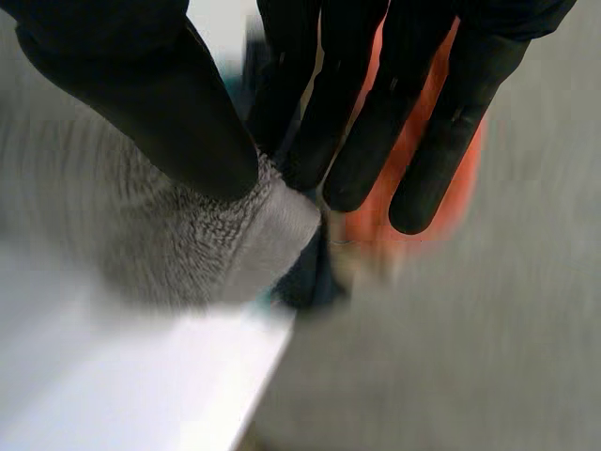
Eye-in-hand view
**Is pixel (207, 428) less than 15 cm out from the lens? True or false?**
False.

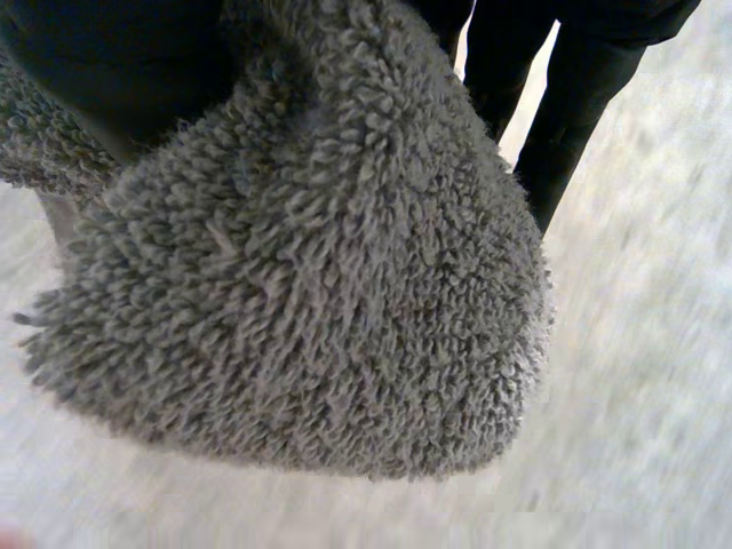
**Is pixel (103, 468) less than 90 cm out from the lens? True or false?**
True.

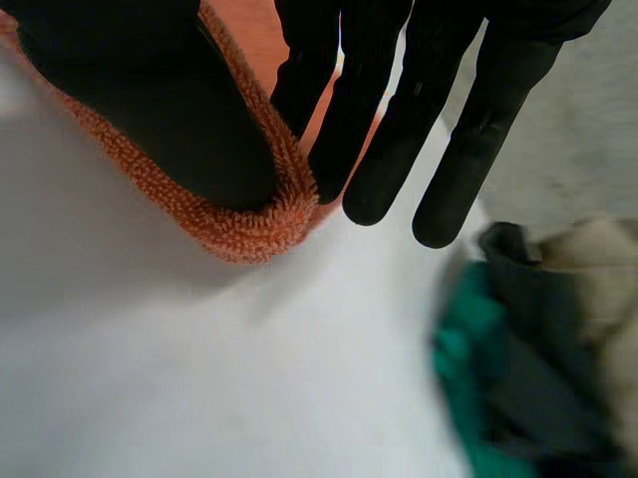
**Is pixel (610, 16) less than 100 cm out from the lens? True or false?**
True.

